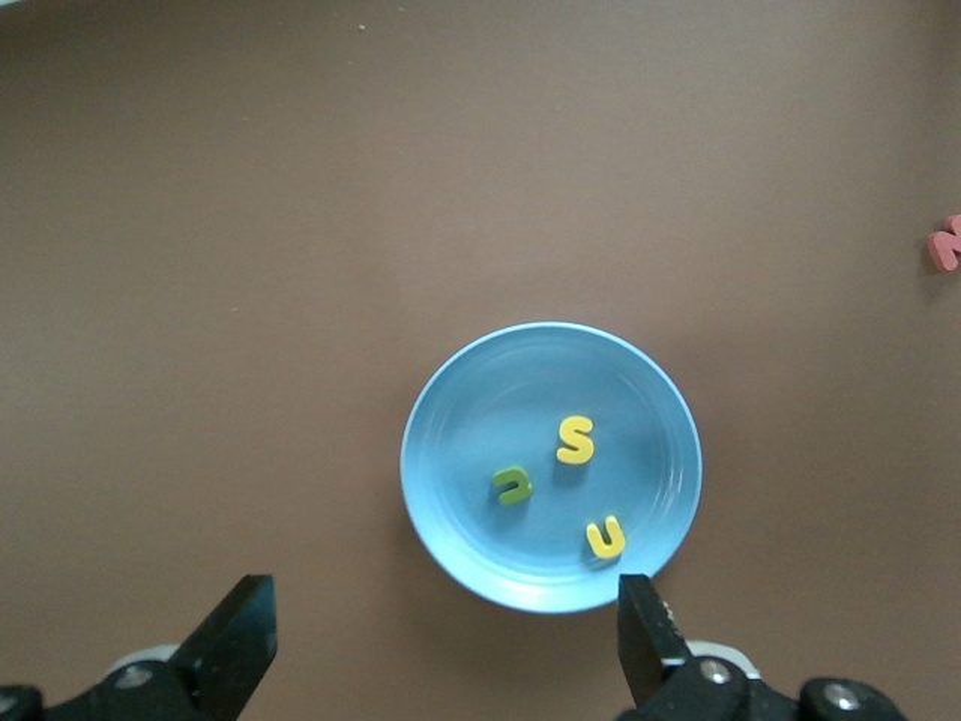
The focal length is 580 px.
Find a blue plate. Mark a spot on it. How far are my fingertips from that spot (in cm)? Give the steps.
Where the fingertips would meet: pixel (448, 587), depth ~ 16.4 cm
Blue plate: pixel (488, 413), depth ~ 39.8 cm
Ahead = object depth - fingertip depth = 39.8 - 16.4 = 23.4 cm
Right of the fingertips ~ 1.3 cm
Down from the fingertips ~ -3.0 cm
Total distance = sqrt(ahead**2 + right**2 + down**2) = sqrt(23.4**2 + 1.3**2 + (-3.0)**2) = 23.6 cm
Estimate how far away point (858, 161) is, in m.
0.365
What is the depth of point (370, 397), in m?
0.411
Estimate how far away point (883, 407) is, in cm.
38.1
